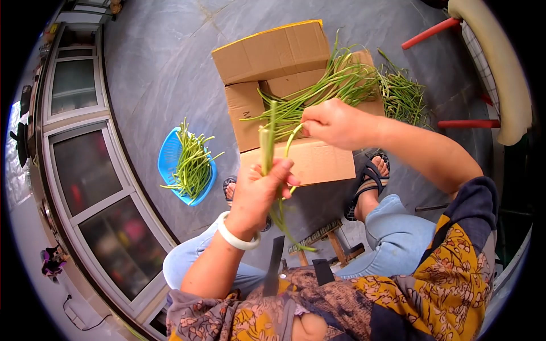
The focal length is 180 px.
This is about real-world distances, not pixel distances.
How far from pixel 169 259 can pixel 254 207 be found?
0.239 meters

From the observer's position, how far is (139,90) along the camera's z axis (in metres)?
0.722

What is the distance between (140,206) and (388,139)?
1.154 metres

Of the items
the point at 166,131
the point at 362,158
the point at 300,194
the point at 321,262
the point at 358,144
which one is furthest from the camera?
the point at 166,131

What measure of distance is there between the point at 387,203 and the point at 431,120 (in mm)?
401

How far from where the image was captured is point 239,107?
0.516 metres

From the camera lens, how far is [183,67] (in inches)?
24.03

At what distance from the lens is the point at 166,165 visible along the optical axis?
68.9 cm

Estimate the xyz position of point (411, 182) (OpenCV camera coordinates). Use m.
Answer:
(0.540, 0.063, 0.511)

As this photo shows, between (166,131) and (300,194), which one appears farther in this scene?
(166,131)

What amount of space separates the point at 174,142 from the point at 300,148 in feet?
1.772

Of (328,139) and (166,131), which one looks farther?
(166,131)

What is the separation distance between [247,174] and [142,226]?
961 mm

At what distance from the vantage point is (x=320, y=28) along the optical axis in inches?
13.35

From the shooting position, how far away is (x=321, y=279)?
24.3 centimetres

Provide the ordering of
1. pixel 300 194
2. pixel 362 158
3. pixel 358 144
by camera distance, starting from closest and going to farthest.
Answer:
pixel 358 144, pixel 362 158, pixel 300 194

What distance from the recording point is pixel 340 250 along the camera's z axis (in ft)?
1.820

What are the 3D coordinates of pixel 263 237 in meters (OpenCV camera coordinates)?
(-0.034, 0.327, 0.762)

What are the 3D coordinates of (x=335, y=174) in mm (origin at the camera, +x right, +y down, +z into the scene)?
(172, 23, 447)

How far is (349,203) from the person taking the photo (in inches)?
22.63

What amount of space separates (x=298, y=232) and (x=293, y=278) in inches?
16.99

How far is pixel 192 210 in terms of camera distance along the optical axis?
0.825m
